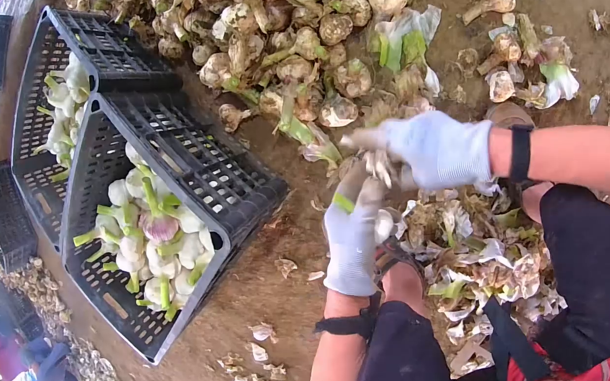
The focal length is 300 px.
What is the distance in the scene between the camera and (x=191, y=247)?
526 millimetres

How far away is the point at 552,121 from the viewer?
0.388 metres

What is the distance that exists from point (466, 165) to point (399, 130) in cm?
8.0

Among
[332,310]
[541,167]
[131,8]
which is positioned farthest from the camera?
[131,8]

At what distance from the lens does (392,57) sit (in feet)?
1.376

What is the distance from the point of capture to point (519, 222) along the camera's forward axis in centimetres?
44.6

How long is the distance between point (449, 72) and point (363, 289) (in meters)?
0.349

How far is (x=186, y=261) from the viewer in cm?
54.2

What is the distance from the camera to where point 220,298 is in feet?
2.195

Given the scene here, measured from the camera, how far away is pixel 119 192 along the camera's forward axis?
48.8cm

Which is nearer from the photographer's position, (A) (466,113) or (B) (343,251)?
(B) (343,251)

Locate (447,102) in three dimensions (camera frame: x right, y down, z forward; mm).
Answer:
(226, -139, 429)

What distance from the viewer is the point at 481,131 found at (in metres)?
0.264

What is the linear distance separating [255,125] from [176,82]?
7.35 inches

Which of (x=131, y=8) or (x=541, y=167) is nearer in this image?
(x=541, y=167)

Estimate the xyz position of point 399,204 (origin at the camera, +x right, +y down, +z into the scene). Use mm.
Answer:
(162, 26, 501)

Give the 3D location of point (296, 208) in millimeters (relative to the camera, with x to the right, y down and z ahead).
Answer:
(-16, 33, 549)

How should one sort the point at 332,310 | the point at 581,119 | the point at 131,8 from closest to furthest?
the point at 332,310
the point at 581,119
the point at 131,8

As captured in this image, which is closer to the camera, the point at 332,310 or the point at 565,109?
the point at 332,310

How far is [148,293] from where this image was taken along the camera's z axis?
0.537m

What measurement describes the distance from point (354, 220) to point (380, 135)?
9.6 centimetres

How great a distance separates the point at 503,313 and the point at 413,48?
0.427 meters

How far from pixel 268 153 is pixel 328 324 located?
1.063 ft
